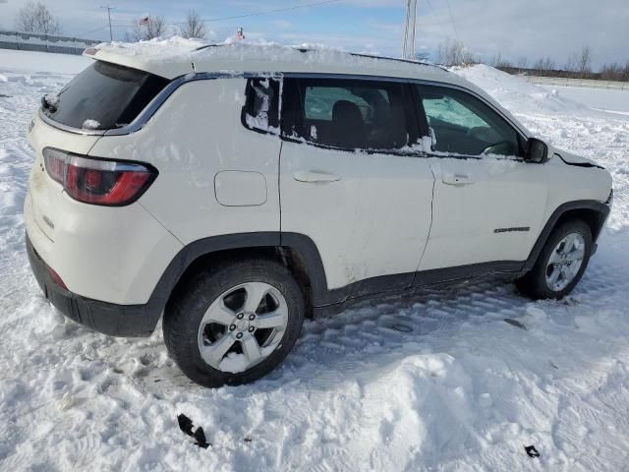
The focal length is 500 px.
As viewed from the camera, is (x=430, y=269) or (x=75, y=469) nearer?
(x=75, y=469)

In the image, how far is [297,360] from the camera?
3.25m

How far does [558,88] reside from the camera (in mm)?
42312

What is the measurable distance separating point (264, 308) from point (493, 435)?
143cm

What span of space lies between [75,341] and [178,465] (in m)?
1.30

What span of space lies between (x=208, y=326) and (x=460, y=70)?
30.2m

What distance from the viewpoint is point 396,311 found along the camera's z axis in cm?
394

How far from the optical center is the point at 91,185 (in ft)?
7.74

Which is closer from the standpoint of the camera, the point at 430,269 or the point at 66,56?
the point at 430,269

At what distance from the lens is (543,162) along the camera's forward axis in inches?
148

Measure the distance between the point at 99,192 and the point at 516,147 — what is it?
2.90m

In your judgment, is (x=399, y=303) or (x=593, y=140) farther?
(x=593, y=140)

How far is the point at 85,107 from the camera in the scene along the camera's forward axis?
105 inches

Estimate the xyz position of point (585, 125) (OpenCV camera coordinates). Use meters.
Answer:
(8.27, -3.38, 15.38)

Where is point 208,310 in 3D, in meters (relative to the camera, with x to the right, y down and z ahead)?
(-0.57, 0.40, 2.71)

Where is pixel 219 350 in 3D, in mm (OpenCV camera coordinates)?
(-532, 642, 2822)

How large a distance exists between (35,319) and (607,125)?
16954 mm

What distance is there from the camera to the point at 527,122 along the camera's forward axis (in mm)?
15703

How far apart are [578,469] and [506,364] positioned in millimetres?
794

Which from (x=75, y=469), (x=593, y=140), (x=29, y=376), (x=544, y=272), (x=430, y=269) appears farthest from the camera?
(x=593, y=140)

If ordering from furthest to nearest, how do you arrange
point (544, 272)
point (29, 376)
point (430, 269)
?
point (544, 272)
point (430, 269)
point (29, 376)

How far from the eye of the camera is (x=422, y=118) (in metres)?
3.35

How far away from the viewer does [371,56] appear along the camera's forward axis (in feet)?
10.9
